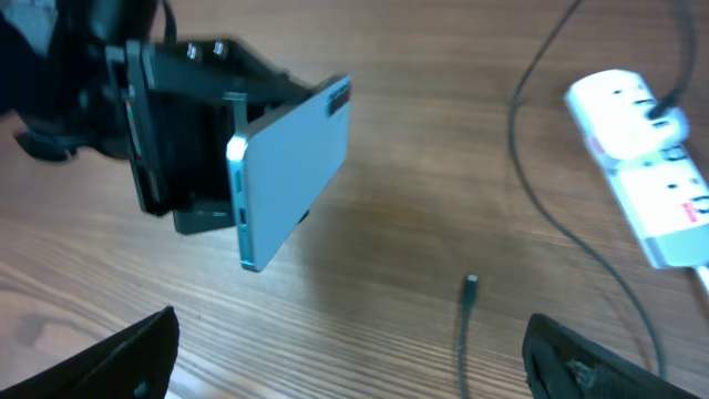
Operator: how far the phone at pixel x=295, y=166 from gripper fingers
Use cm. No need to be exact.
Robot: Around 11 cm, I'd say.
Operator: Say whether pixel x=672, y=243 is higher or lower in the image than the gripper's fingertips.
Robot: Pixel x=672, y=243 is higher in the image.
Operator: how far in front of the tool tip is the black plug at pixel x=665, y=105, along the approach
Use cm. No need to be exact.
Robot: Looks like 25 cm.
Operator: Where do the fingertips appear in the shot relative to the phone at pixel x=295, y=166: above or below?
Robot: The fingertips appear below the phone at pixel x=295, y=166 in the shot.
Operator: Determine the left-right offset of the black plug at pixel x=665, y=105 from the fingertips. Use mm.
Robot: It's 275 mm right.
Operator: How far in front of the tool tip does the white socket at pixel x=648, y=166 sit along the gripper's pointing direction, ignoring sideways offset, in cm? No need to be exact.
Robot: Around 25 cm forward.
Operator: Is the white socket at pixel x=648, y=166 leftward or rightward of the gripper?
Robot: For the white socket at pixel x=648, y=166, it's right.
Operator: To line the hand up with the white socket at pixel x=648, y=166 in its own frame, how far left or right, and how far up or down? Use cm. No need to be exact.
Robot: Move the gripper 28 cm right and 4 cm down.
